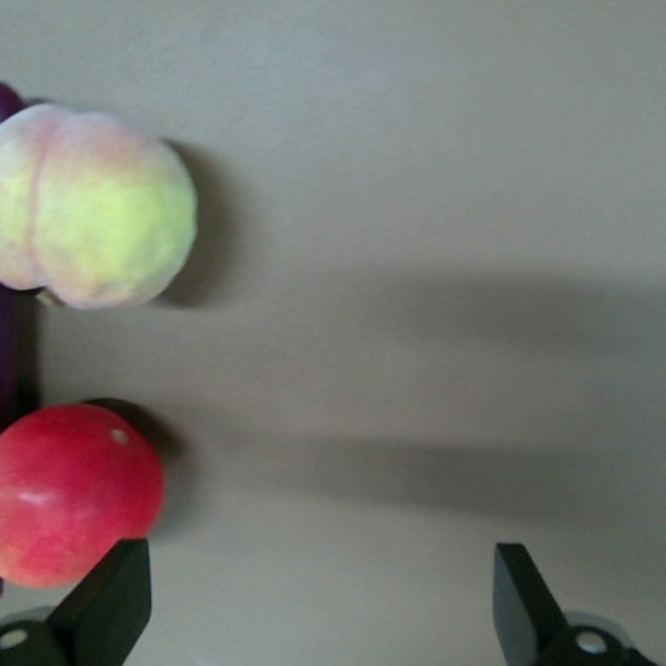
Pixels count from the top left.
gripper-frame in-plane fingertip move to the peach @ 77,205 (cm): left: 8.4 and up: 10.1
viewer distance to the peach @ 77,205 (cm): 19.3
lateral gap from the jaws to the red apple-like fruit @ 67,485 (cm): left: 10.9
